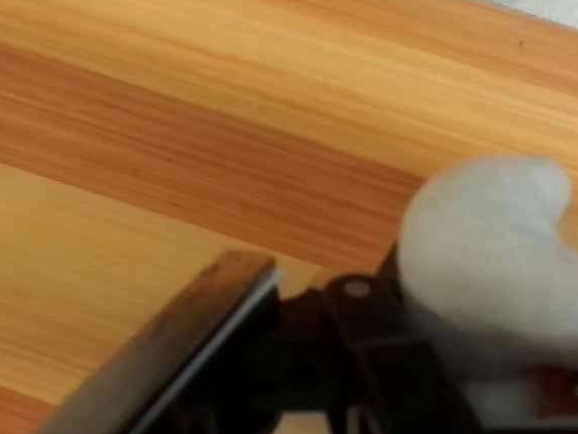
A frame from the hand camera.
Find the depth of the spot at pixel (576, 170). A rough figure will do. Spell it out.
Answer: Twenty-one centimetres.
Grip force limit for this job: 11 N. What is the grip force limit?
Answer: 11 N
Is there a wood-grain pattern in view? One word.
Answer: Yes
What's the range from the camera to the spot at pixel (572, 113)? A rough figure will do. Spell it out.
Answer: Twenty-one centimetres.
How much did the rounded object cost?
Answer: The photo can't tell me its price.
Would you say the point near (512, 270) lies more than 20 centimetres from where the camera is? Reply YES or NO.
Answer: NO.
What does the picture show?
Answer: A blurry, rounded white object sits by a dark gripper above a surface with light and reddish-brown wood-grain stripes.
